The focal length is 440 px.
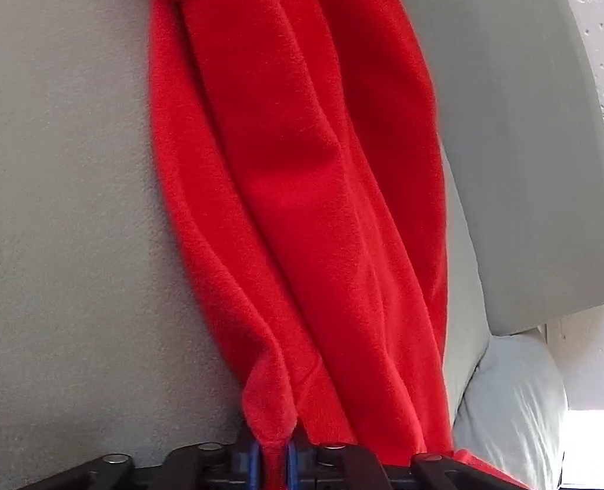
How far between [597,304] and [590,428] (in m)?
0.63

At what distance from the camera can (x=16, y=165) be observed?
0.09 meters

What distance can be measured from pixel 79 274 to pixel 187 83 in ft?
0.23

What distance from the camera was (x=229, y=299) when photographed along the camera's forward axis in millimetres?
127

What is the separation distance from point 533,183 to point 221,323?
544 mm

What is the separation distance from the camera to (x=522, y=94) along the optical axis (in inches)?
19.78

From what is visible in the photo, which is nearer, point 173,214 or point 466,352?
point 173,214

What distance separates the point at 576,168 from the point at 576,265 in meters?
0.15

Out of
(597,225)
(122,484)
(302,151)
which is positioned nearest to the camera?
(122,484)

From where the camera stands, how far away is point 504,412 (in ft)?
1.62

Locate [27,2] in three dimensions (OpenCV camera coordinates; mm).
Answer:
(-73, -73, 91)

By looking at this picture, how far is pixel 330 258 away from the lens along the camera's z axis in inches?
5.84

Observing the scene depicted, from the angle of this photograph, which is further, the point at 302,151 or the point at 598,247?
the point at 598,247

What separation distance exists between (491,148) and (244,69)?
0.48 metres

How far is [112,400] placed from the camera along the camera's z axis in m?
0.10

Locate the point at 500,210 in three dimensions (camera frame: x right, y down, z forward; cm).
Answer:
(26.9, -5.5, 55.5)

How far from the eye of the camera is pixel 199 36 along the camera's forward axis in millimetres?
131

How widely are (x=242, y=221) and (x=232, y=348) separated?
0.04 metres

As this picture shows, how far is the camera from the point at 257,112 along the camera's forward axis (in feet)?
0.45

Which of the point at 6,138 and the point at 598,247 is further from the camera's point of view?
the point at 598,247

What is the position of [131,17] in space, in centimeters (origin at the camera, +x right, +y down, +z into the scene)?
(-5.3, -7.8, 12.3)

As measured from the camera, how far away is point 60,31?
0.10 meters

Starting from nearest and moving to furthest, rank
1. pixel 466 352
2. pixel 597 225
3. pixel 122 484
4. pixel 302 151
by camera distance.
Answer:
pixel 122 484
pixel 302 151
pixel 466 352
pixel 597 225
